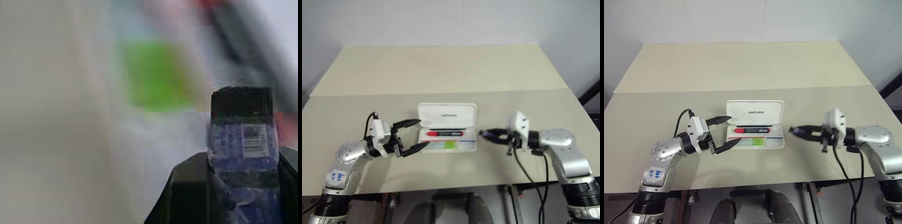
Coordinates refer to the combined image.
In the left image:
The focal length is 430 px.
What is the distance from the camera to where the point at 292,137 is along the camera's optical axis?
19.2cm

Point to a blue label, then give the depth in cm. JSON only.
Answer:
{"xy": [242, 183], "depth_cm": 7.9}

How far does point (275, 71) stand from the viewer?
8.51 inches

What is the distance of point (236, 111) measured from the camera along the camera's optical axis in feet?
0.305

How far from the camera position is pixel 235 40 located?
23.3 centimetres

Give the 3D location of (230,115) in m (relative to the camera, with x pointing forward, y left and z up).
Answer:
(0.092, -0.018, -0.001)

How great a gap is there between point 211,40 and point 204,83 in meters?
0.032

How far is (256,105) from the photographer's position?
0.306 ft

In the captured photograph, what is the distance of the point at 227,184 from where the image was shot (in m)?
0.080

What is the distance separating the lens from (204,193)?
69mm

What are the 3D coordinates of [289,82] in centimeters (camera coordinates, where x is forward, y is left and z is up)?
(21.1, -7.2, 1.5)

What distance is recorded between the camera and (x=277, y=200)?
76 millimetres
